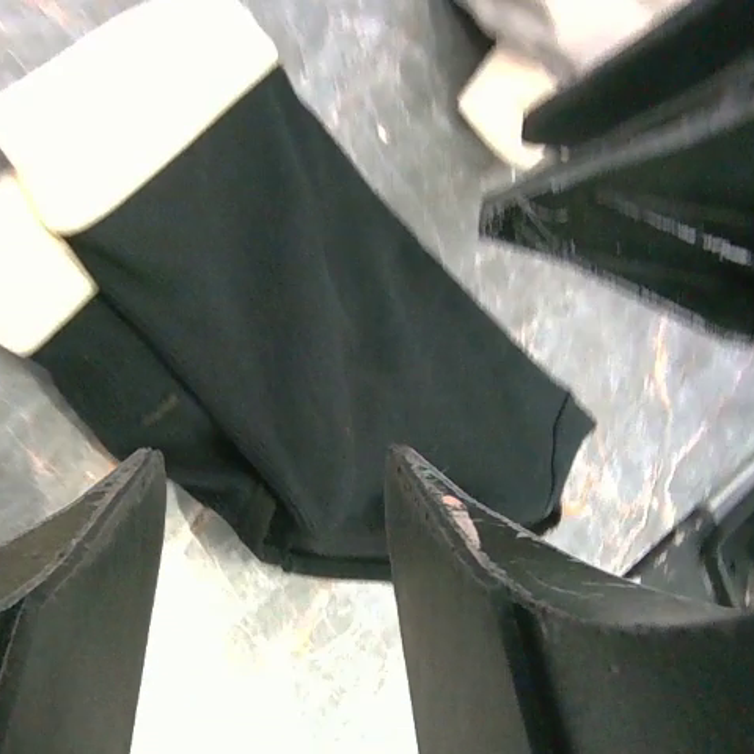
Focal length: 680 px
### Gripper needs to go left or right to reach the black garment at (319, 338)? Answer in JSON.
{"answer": "right"}

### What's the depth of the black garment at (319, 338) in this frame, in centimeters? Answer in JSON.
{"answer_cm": 23.5}

